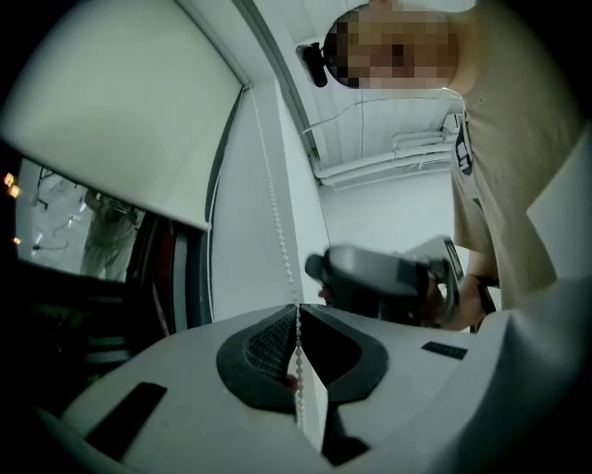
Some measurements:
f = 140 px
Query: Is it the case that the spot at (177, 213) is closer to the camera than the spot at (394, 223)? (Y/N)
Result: Y
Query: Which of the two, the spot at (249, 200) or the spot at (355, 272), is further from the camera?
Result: It's the spot at (249, 200).
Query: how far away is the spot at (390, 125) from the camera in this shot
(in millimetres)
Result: Maybe 1258mm.
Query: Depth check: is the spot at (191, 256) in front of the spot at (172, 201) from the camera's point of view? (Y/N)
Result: N
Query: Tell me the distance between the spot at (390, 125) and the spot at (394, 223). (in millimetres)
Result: Roughly 1259mm.
